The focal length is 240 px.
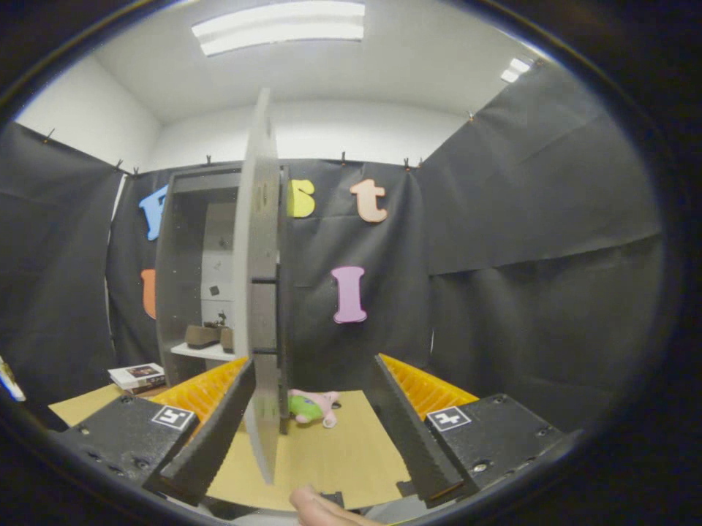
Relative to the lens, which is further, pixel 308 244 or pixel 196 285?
pixel 308 244

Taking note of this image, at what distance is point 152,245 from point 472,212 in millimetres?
1568

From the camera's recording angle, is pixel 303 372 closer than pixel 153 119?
Yes

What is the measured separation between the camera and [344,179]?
1269 millimetres

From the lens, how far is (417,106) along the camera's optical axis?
175.4 centimetres

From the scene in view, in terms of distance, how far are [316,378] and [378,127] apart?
79.54 inches

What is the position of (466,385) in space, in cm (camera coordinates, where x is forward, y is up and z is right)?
(86.7, -61.8, 55.6)

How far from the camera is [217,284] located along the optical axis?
81.4cm

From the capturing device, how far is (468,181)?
912mm

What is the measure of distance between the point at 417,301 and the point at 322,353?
574 millimetres

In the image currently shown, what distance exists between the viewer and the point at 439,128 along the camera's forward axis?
1.733 m

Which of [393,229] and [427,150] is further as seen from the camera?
[427,150]

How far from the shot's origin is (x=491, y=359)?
2.577ft

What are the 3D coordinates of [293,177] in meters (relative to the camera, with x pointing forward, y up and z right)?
(1.219, 0.549, -0.300)

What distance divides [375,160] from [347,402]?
1498 mm

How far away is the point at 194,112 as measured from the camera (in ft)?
5.092

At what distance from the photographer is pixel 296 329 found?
1093 mm

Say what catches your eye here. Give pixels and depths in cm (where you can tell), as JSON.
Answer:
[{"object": "shoes", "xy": [206, 335], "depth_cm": 61.5}, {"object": "plush toy", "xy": [312, 407], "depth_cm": 67.6}, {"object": "shoe cabinet door", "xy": [261, 292]}]
